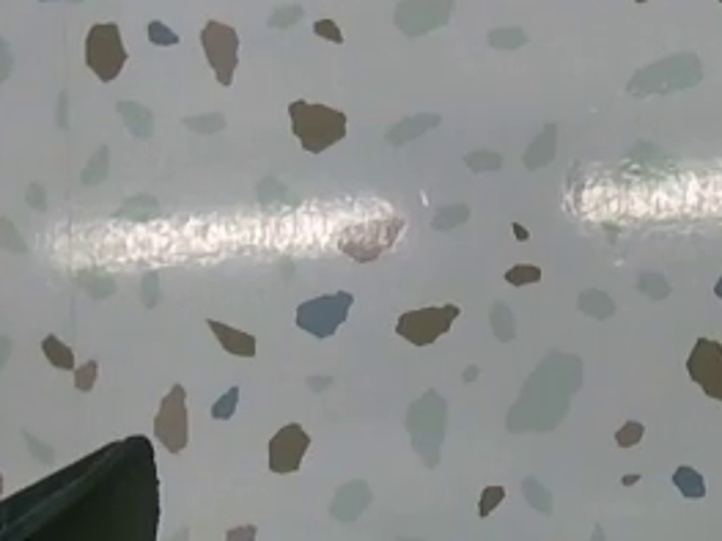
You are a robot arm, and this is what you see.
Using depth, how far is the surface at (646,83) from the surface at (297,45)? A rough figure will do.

The distance from the surface at (646,83) to the surface at (297,45) is 106 mm.

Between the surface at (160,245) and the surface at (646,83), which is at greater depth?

Depth comparison of the surface at (160,245) and the surface at (646,83): the farther is the surface at (160,245).

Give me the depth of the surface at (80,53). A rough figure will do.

The distance between the lens and the surface at (80,53) is 361 mm.

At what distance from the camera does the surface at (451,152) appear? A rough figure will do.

The picture puts the surface at (451,152) at a depth of 315 mm.

